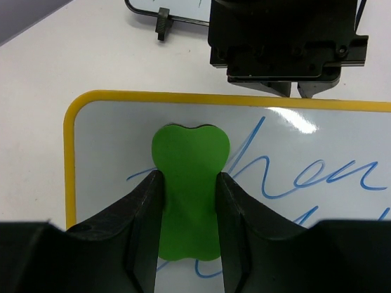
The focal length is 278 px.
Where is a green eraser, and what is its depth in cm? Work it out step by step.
Location: (188, 150)
Edges: (191, 128), (191, 258)
Size in the image = 258 - 128 = 130 px
Actual size ≈ 6.8 cm
Depth = focal length · actual size / size in the image = 278 · 6.8 / 130 = 14.5 cm
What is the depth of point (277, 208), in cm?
16.0
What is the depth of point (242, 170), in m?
0.156
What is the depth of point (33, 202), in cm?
26.8
